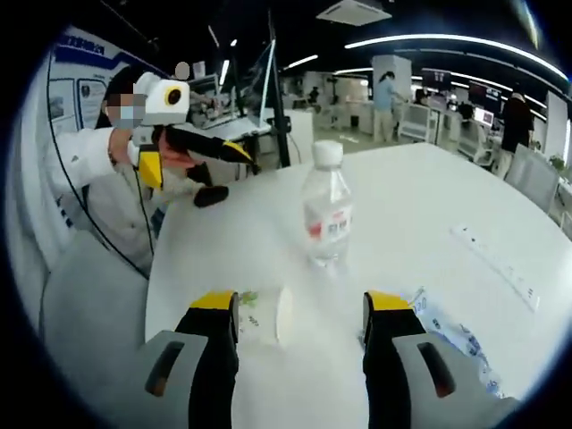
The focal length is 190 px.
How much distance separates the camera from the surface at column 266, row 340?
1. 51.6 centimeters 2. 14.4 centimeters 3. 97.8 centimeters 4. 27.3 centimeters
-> 2.
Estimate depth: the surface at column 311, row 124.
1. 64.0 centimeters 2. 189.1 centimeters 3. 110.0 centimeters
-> 2.
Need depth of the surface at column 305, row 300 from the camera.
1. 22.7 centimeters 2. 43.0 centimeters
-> 1.
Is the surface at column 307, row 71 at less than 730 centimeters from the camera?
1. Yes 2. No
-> 1.
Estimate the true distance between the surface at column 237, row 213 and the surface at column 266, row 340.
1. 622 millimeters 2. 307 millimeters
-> 2.
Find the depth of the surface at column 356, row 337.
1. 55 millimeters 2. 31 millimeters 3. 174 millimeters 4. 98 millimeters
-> 3.
